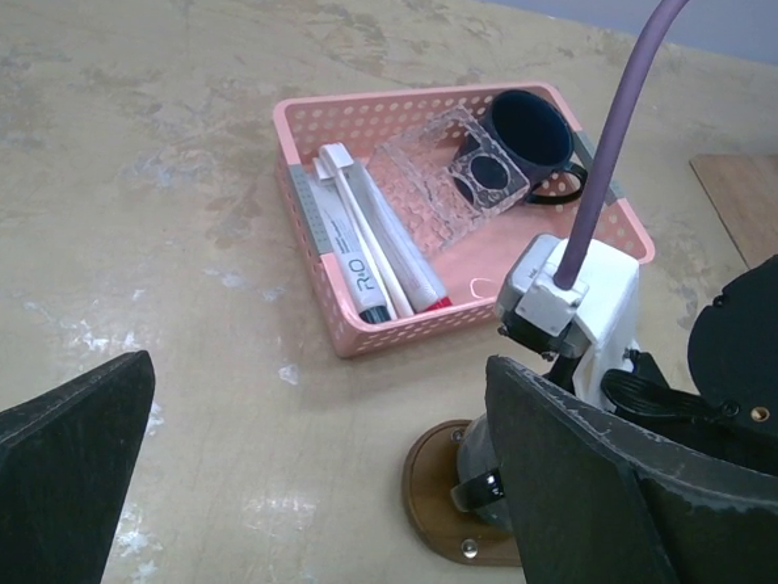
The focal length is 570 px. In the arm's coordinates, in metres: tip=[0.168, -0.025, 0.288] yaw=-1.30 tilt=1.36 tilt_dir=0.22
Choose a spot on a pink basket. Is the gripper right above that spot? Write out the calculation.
Pink basket: pixel (360, 118)
Where the gripper would land: (236, 505)
Gap right in the picture ≈ 0.072 m
Gap up in the picture ≈ 0.315 m
Picture right, in the arm's axes = (cos(yaw), sin(yaw)) = (cos(-1.30), sin(-1.30)) = (0.267, -0.964)
Picture up, in the arm's axes = (-sin(yaw), cos(yaw)) = (0.964, 0.267)
Move = gap right · picture right + gap up · picture up = 0.072 · (0.267, -0.964) + 0.315 · (0.964, 0.267) = (0.323, 0.015) m
Target = tip + move = (0.168, -0.025) + (0.323, 0.015) = (0.491, -0.010) m
Distance to move = √(0.323² + 0.015²) = 0.323 m
Lined up (within 0.02 m)? 0.323 ≥ 0.02, so no
